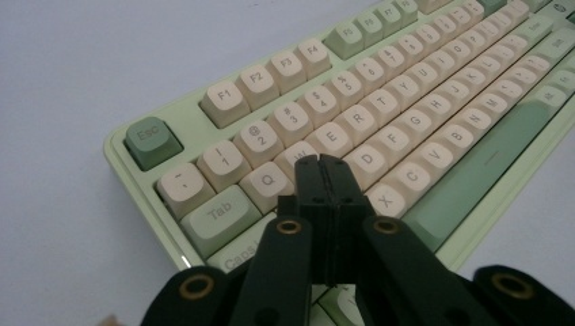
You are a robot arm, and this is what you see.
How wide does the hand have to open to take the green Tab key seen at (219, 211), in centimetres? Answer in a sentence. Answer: A grasp on the green Tab key seen at (219, 211) requires a jaw opening of about 1.7 centimetres.
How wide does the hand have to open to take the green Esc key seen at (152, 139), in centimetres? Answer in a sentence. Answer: A grasp on the green Esc key seen at (152, 139) requires a jaw opening of about 1.9 centimetres.
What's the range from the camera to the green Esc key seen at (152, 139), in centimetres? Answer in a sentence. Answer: From the lens, the green Esc key seen at (152, 139) is about 12.2 centimetres away.
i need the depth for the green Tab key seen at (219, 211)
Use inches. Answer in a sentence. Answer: From the lens, the green Tab key seen at (219, 211) is about 4.5 inches away.
